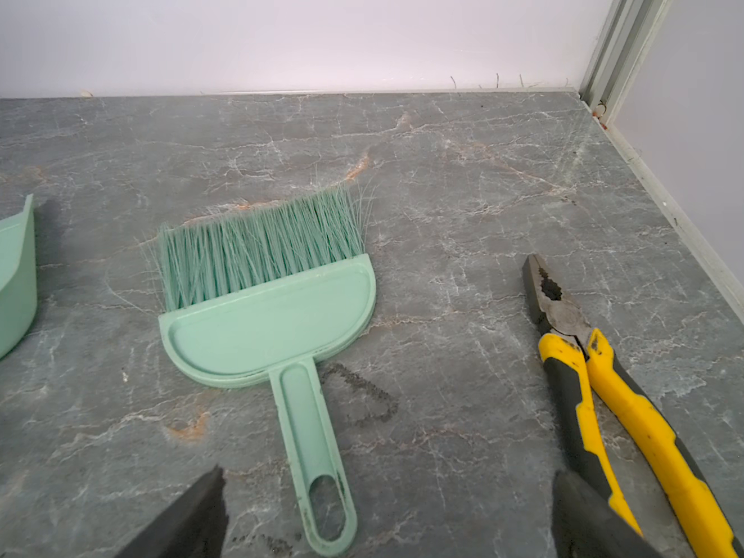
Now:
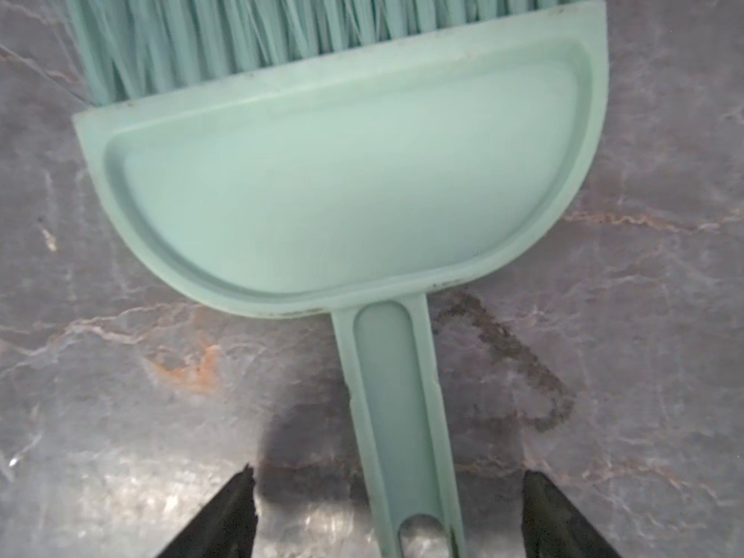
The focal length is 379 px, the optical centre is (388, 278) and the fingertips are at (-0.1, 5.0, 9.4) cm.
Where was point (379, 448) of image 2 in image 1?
[295, 440]
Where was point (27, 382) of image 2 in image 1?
[88, 455]
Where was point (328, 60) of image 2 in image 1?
[268, 283]
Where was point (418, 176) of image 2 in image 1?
[307, 318]
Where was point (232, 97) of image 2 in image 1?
[228, 300]
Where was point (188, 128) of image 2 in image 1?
[208, 314]
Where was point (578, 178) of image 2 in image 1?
[371, 306]
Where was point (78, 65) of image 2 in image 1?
[159, 304]
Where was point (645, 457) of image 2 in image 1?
[442, 424]
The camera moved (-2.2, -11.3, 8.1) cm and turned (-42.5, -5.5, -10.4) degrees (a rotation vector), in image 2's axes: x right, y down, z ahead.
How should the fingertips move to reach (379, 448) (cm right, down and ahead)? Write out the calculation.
Same point in image 1: (295, 440)
Lens distortion: small
With the camera's turn undone = (295, 440) rotated by (42.5, 5.5, 10.4) degrees = (335, 130)
Shift in y = 130 - 448 = -318 px
Pixels from centre = 130 - 278 = -148 px
Depth = (focal length * move down - pixels from centre * move ahead) / shift = (379 * (-11.3) - (-148) * 8.1) / (-318) = (-4282.7 - (-1198.8)) / (-318) = -3083.9 / (-318) = 9.7 cm
Right of the camera ≈ -0.2 cm
Down from the camera ≈ 4.1 cm
From the fingertips = (right, down, depth) - fingertips = (-0.2, 4.1, 9.7) - (-0.1, 5.0, 9.4) = (-0.1, -0.9, 0.3) cm
Is that point where the fingertips would close? maybe
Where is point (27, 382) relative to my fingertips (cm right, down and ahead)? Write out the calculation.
Same point in image 1: (88, 455)
Lens distortion: small
With the camera's turn undone = (88, 455) rotated by (42.5, 5.5, 10.4) degrees = (145, 107)
Shift in y = 107 - 382 = -275 px
Pixels from centre = 107 - 278 = -171 px
Depth = (focal length * move down - pixels from centre * move ahead) / shift = (379 * (-11.3) - (-171) * 8.1) / (-275) = (-4282.7 - (-1385.1)) / (-275) = -2897.6 / (-275) = 10.5 cm
Right of the camera ≈ -10.0 cm
Down from the camera ≈ 2.7 cm
From the fingertips = (right, down, depth) - fingertips = (-10.0, 2.7, 10.5) - (-0.1, 5.0, 9.4) = (-9.9, -2.3, 1.1) cm
Is that point where the fingertips would close? no
